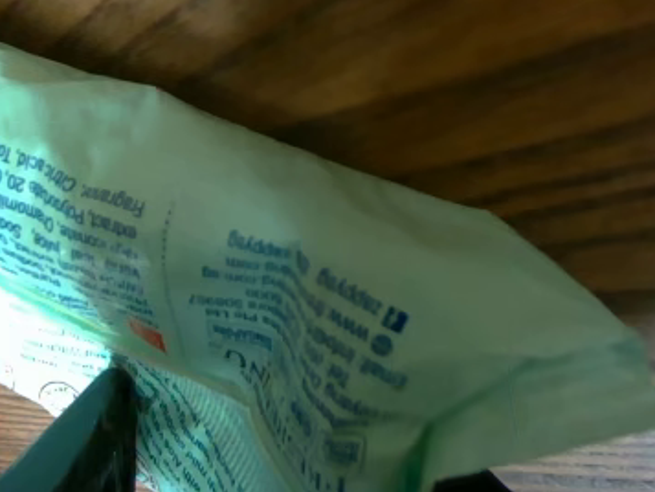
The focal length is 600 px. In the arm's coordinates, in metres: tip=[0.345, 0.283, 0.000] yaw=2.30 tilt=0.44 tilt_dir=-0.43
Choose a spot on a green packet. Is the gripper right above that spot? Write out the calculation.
Green packet: at (496, 362)
Where the gripper would land: (287, 362)
Offset right in the picture ≈ 0.030 m
Offset up in the picture ≈ 0.029 m
Picture right, in the arm's axes = (cos(yaw), sin(yaw)) = (cos(2.30), sin(2.30)) = (-0.666, 0.746)
Picture up, in the arm's axes = (-sin(yaw), cos(yaw)) = (-0.746, -0.666)
Move = offset right · picture right + offset up · picture up = 0.030 · (-0.666, 0.746) + 0.029 · (-0.746, -0.666) = (-0.042, 0.003) m
Goal = tip + move = (0.345, 0.283) + (-0.042, 0.003) = (0.303, 0.286) m
Distance to move = √((-0.042)² + 0.003²) = 0.042 m
Lined up (within 0.02 m)? 0.042 ≥ 0.02, so no
